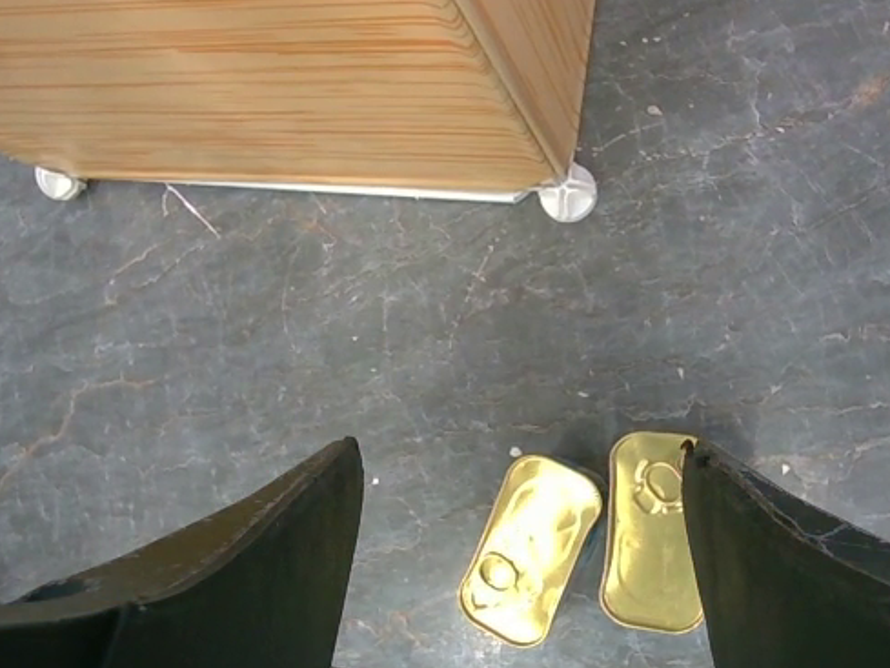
the gold tin seen at [546, 510] depth (from camera):
0.38 meters.
the gold tin seen at [546, 510] L/R:
Right.
